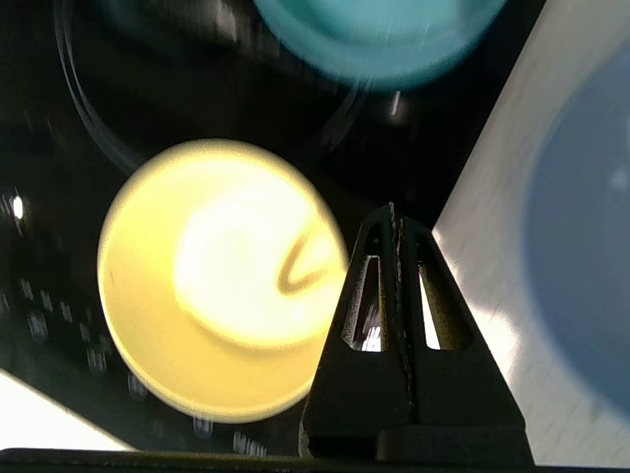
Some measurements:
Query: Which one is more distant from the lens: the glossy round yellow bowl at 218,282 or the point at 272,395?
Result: glossy round yellow bowl at 218,282
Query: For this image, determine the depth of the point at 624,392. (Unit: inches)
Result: 7.9
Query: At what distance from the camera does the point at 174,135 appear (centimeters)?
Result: 24.5
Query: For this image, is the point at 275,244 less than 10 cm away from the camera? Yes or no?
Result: No.
